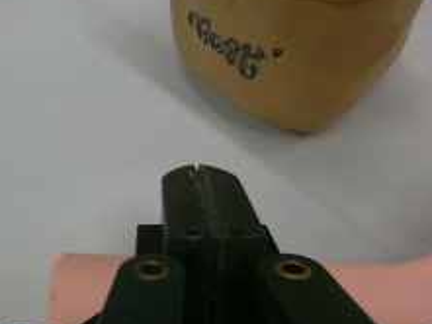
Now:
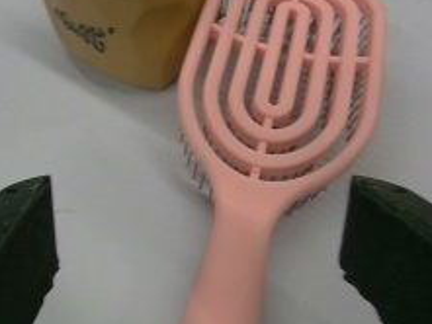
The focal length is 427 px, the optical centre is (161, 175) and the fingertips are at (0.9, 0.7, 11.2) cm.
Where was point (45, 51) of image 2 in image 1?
[156, 66]
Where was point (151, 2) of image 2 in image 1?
[353, 21]
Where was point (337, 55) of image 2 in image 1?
out of view
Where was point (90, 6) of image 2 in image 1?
[256, 16]
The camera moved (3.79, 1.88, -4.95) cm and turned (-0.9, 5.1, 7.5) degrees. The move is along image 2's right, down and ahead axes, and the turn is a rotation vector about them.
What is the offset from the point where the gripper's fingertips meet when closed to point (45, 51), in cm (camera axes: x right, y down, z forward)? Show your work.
Same point in image 1: (156, 66)
Lens distortion: small
Without the rotation = (156, 66) rotated by (0.9, -5.1, -7.5) degrees = (103, 62)
Shift in x = 103 - 45 = 58 px
Pixels from centre = 103 - 161 = -58 px
Depth = (focal length × move right - pixels from centre × move ahead) / shift = (427 × 3.79 - (-58) × (-4.95)) / 58 = (1618.33 - 287.1) / 58 = 1331.23 / 58 = 23.0 cm
Right of the camera = (x - centre x) × depth / focal length = (45 - 161) × 23.0 / 427 = -6.2 cm
Down from the camera = (y - centre y) × depth / focal length = (51 - 175) × 23.0 / 427 = -6.7 cm
From the fingertips = (right, down, depth) - fingertips = (-6.2, -6.7, 23.0) - (0.9, 0.7, 11.2) = (-7.1, -7.4, 11.8) cm
Would the fingertips close on that exact spot? no
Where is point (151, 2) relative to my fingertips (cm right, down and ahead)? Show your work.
Same point in image 1: (353, 21)
Lens distortion: small
Without the rotation = (353, 21) rotated by (0.9, -5.1, -7.5) degrees = (289, -2)
Shift in x = 289 - 151 = 138 px
Pixels from centre = 289 - 161 = 128 px
Depth = (focal length × move right - pixels from centre × move ahead) / shift = (427 × 3.79 - 128 × (-4.95)) / 138 = (1618.33 - (-633.6)) / 138 = 2251.93 / 138 = 16.3 cm
Right of the camera = (x - centre x) × depth / focal length = (151 - 161) × 16.3 / 427 = -0.4 cm
Down from the camera = (y - centre y) × depth / focal length = (2 - 175) × 16.3 / 427 = -6.6 cm
From the fingertips = (right, down, depth) - fingertips = (-0.4, -6.6, 16.3) - (0.9, 0.7, 11.2) = (-1.3, -7.3, 5.1) cm
Would the fingertips close on that exact spot? no
